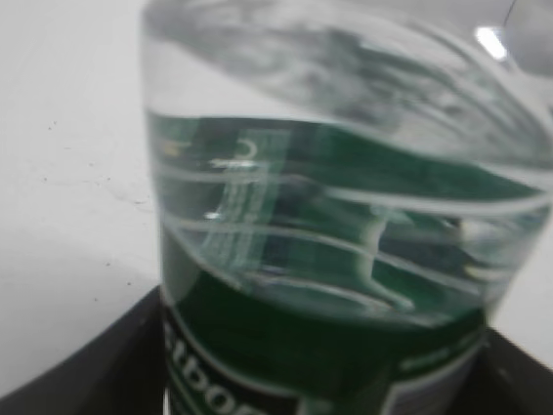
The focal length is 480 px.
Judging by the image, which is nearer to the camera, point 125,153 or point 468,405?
point 468,405

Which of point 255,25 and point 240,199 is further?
point 255,25

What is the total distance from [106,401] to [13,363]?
74 mm

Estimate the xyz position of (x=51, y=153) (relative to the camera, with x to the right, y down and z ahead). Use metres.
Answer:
(-0.100, -0.024, 0.218)

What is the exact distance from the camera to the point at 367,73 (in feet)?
1.063

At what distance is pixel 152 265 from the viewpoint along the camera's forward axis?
0.573 feet

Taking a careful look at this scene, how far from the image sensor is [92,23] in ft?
1.160

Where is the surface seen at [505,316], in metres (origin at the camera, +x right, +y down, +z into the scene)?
(0.087, 0.042, 0.184)

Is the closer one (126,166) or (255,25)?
(126,166)

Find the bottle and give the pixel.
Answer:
(350, 245)

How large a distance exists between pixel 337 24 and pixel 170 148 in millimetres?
191

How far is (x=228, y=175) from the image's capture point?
227 mm

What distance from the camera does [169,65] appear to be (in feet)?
1.013

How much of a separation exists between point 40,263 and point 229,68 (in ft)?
0.604

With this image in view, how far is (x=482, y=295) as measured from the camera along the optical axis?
19.6 cm

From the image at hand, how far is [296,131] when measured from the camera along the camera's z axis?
0.261 metres

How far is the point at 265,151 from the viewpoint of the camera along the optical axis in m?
0.244

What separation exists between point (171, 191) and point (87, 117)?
0.233ft
